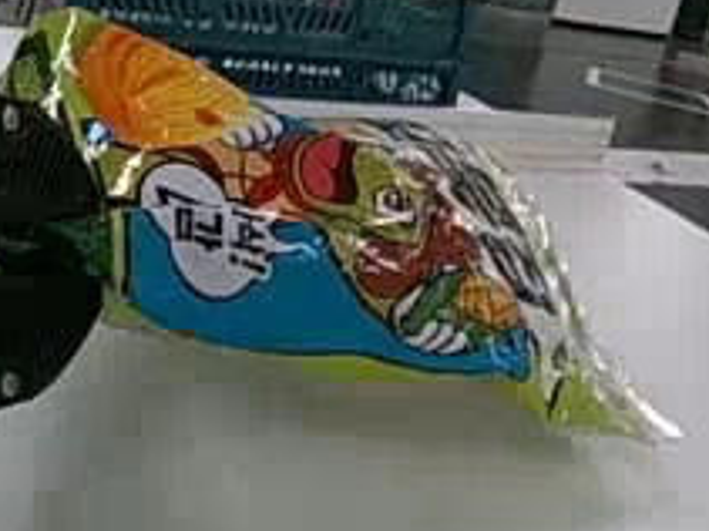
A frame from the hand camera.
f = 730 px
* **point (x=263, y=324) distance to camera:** 20 cm.
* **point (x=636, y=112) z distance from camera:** 508 cm.
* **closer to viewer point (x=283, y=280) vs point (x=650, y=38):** Point (x=283, y=280).
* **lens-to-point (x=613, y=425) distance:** 25 cm.
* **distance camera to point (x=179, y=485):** 22 cm.
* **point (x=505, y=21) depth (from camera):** 906 cm.
